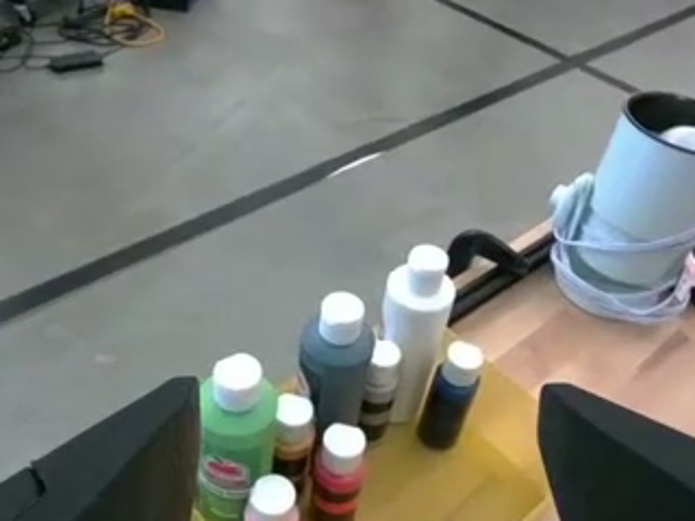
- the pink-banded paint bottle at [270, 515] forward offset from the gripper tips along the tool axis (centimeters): 24.1
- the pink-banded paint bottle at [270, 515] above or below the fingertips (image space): below
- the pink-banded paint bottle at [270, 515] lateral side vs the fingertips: left
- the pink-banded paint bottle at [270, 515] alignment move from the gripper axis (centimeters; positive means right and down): [-3.3, 20.9]
